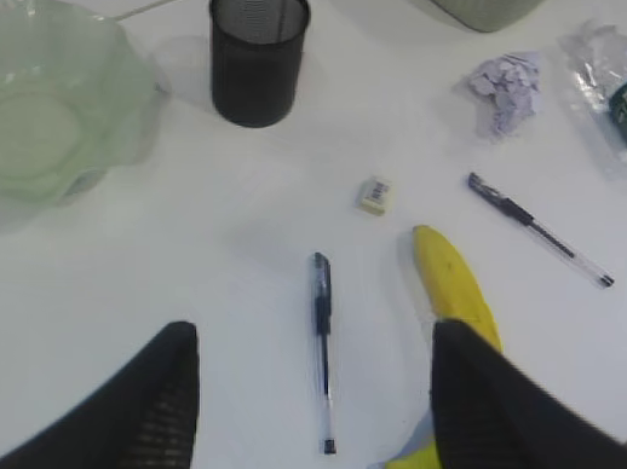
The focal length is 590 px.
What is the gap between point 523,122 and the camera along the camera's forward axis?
1.936 feet

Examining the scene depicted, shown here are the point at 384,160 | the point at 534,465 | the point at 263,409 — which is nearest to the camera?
the point at 534,465

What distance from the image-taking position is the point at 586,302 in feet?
1.656

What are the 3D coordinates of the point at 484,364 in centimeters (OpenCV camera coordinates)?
(2.8, 2.1, 9.8)

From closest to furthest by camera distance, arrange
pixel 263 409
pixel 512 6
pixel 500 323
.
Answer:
pixel 263 409
pixel 500 323
pixel 512 6

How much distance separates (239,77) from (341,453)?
0.989 feet

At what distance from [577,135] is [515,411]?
1.870ft

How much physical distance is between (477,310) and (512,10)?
340 mm

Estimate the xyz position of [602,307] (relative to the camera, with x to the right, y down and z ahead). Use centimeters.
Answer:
(23.9, 6.0, 50.4)

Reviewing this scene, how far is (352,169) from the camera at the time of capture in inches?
20.99

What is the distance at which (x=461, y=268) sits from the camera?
46.4 centimetres

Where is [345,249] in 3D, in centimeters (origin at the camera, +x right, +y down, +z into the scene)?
(2.7, 1.2, 49.5)

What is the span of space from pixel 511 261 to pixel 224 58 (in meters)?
0.295

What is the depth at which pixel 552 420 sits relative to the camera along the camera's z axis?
8.3cm

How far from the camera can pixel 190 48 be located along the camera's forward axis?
57.6 cm

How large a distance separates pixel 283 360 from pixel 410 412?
0.099 meters

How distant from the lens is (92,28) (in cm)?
51.8

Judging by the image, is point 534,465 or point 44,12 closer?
point 534,465

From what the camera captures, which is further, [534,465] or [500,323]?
[500,323]

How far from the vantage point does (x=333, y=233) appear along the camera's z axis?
1.638 feet

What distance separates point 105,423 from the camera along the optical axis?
82 millimetres

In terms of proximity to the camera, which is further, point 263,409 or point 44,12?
point 44,12

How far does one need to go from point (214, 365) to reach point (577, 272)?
314mm
